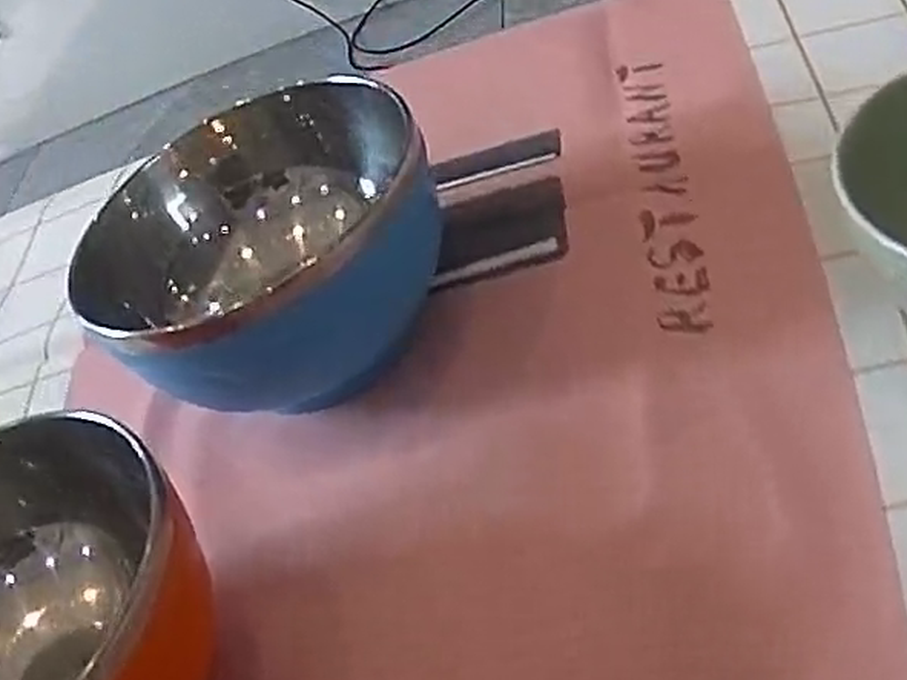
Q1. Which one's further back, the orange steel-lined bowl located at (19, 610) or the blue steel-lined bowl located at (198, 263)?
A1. Probably the blue steel-lined bowl.

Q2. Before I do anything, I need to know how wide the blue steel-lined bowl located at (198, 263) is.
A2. The blue steel-lined bowl located at (198, 263): about 12.0 cm.

